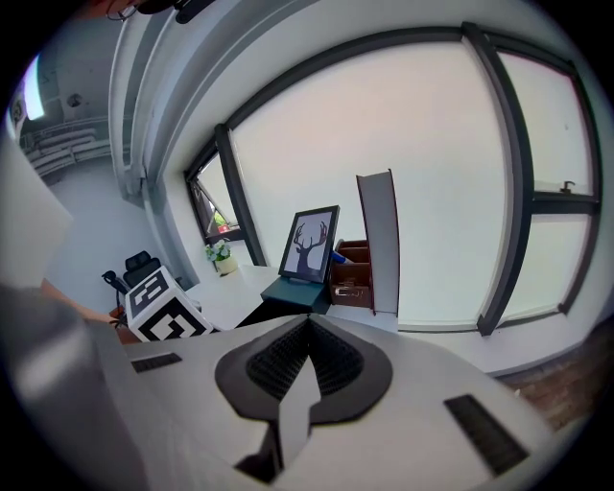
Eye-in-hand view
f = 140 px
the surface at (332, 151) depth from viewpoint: 25.8 inches
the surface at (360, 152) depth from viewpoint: 23.5 inches
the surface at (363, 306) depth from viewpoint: 11.8 inches
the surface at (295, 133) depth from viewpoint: 27.5 inches
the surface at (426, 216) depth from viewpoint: 22.0 inches
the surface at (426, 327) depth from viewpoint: 30.5 inches
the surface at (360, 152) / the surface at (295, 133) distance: 15.2 inches
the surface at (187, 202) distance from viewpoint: 53.4 inches
